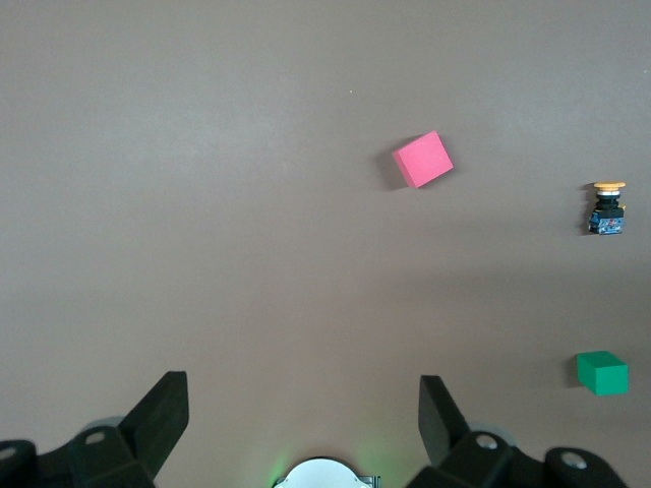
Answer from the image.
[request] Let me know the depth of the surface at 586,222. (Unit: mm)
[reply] 623mm
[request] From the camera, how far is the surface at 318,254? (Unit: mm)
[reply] 646mm
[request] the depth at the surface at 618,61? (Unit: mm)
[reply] 576mm
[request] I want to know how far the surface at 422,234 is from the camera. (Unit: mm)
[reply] 635mm
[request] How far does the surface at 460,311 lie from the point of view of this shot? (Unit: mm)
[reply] 657mm
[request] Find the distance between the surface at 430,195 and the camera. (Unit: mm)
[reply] 623mm
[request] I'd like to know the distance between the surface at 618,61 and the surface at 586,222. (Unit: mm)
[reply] 239mm
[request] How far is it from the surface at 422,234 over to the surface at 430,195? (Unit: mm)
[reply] 63mm
